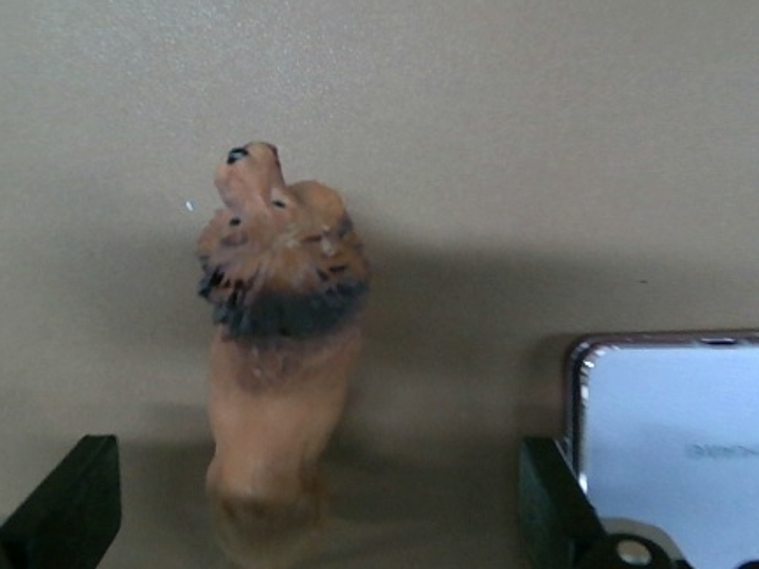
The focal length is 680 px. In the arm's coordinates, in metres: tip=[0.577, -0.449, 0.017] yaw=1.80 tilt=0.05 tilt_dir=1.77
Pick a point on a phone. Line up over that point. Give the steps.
Phone: pixel (707, 438)
Spot straight below the gripper: (321, 452)
Offset right in the picture ≈ 0.107 m
Offset up in the picture ≈ -0.009 m, ignoring height (the point only appears above the landing spot because of the viewpoint)
Picture right, in the arm's axes = (cos(yaw), sin(yaw)) = (cos(1.80), sin(1.80)) = (-0.227, 0.974)
Picture up, in the arm's axes = (-sin(yaw), cos(yaw)) = (-0.974, -0.227)
Move = offset right × picture right + offset up × picture up = 0.107 × (-0.227, 0.974) + (-0.009) × (-0.974, -0.227) = (-0.016, 0.106) m
Goal = tip + move = (0.577, -0.449) + (-0.016, 0.106) = (0.561, -0.343) m
Distance to move = √((-0.016)² + 0.106²) = 0.107 m
Lined up before the move (within 0.02 m)? 0.107 ≥ 0.02, so no
